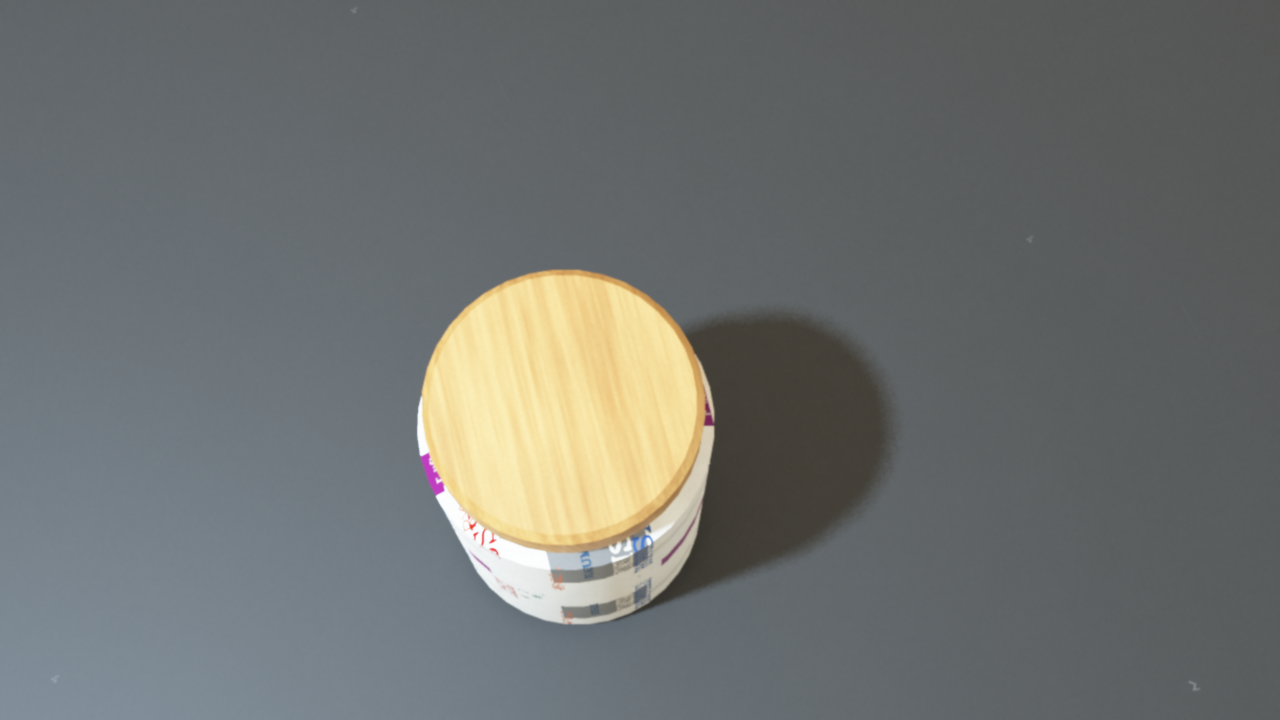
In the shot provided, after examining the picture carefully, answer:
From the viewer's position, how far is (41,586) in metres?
0.533

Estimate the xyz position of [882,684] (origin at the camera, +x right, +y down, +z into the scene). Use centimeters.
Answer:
(7.0, 9.4, 52.6)

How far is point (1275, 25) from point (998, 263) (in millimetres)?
123

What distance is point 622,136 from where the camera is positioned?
1.875 feet

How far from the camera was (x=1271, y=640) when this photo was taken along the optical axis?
0.529 m

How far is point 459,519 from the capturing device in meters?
0.430

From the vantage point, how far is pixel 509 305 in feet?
1.394

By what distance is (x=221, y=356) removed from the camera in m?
0.552

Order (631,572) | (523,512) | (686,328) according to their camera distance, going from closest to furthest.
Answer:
(523,512), (631,572), (686,328)

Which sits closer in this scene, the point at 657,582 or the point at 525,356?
the point at 525,356

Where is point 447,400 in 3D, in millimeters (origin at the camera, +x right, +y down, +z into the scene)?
(-44, 9, 419)

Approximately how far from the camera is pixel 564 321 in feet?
1.390

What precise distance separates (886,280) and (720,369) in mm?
59

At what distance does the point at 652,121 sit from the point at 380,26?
0.305 feet

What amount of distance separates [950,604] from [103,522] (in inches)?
9.88

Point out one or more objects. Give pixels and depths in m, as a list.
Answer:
- jar (568,443): 0.416 m

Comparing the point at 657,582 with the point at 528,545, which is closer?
the point at 528,545

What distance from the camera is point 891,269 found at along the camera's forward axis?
0.560 meters
